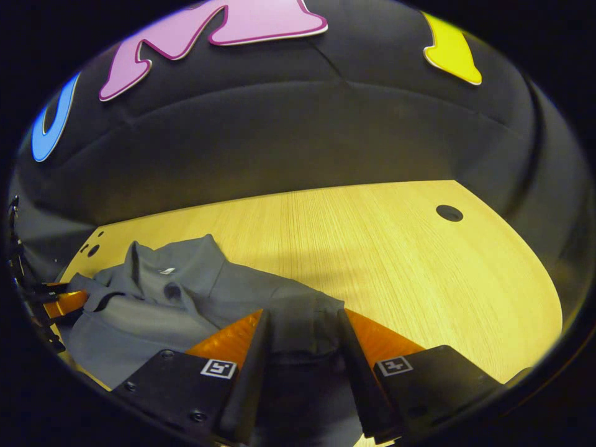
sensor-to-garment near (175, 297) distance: 21.2 cm.
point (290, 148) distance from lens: 31.1 cm.
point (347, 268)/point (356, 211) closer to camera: Point (347, 268).
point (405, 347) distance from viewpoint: 7.3 cm.
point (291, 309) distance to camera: 15.7 cm.
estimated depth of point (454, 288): 17.4 cm.
